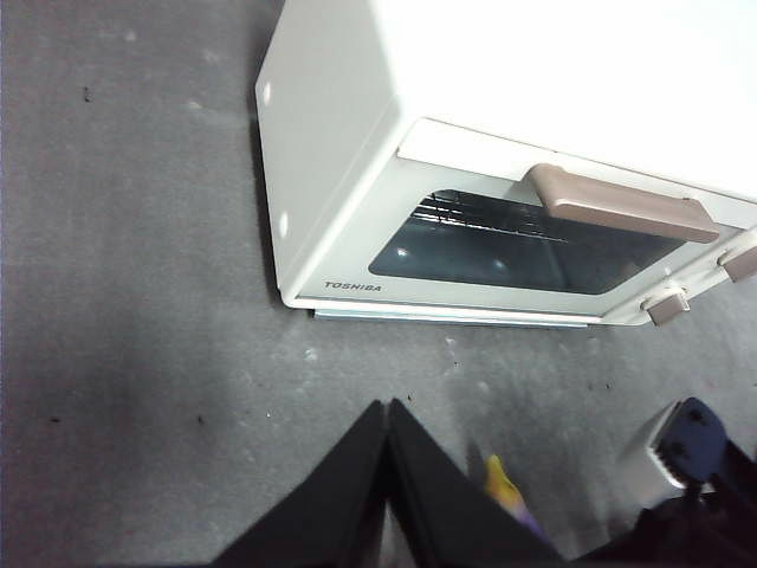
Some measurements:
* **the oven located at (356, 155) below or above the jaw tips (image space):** above
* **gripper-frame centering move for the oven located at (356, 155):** left: 1.6 centimetres; up: 3.8 centimetres
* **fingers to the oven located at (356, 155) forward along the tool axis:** 16.5 centimetres
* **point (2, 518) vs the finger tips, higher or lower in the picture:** lower
